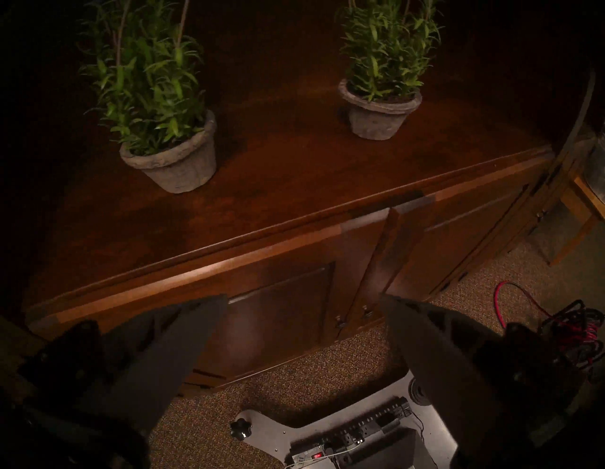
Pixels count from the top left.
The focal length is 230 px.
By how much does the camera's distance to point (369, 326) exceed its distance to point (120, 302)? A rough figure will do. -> 62 cm
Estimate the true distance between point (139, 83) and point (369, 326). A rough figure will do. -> 87 cm
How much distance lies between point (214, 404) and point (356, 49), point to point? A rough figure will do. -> 100 cm
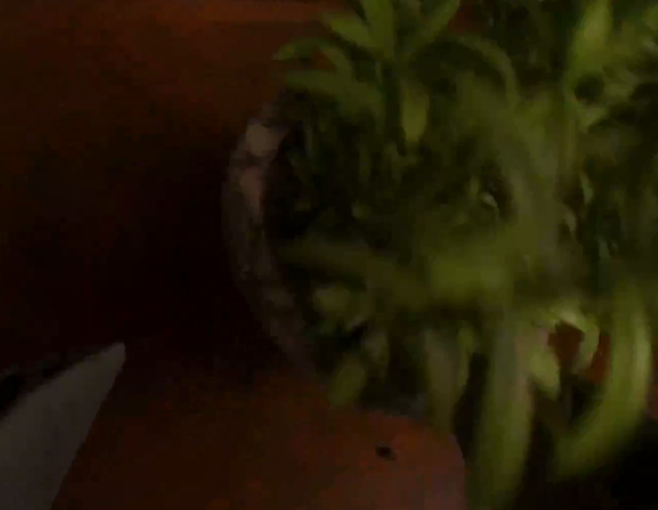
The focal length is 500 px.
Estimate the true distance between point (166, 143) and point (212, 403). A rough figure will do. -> 10 cm
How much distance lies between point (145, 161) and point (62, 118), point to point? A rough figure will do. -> 4 cm
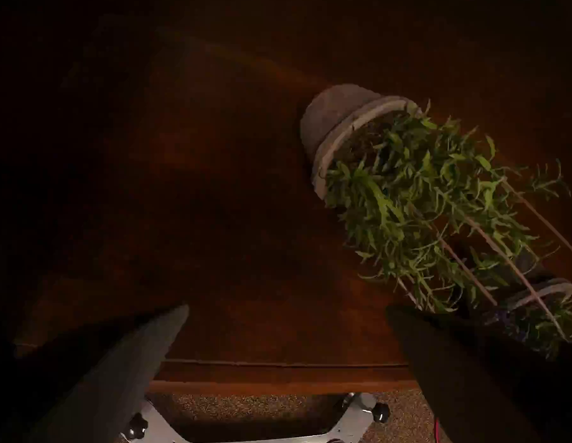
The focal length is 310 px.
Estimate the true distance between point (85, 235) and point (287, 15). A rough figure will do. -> 25 cm
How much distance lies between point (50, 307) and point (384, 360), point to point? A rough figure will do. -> 23 cm
